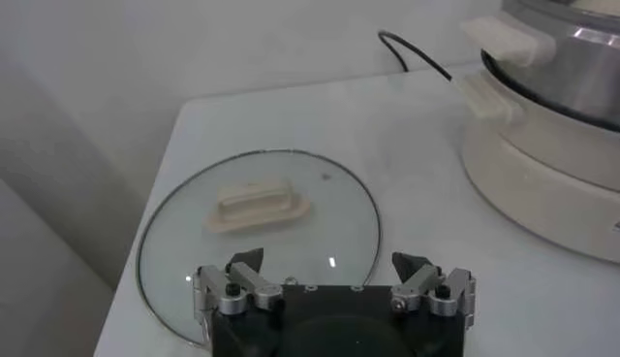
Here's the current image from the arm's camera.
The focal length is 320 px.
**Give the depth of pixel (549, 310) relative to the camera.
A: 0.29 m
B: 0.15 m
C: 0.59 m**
A

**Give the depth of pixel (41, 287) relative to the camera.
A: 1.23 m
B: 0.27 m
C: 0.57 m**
C

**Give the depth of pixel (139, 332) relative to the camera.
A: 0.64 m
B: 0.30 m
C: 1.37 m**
B

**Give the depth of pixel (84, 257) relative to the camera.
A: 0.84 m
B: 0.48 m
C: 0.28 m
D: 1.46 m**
A

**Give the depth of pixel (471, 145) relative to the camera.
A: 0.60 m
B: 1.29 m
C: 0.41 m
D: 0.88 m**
C

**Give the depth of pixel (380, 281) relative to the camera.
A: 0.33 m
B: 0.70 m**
A

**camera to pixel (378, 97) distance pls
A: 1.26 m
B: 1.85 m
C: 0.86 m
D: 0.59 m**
D

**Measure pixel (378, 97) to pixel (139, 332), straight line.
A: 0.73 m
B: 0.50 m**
B

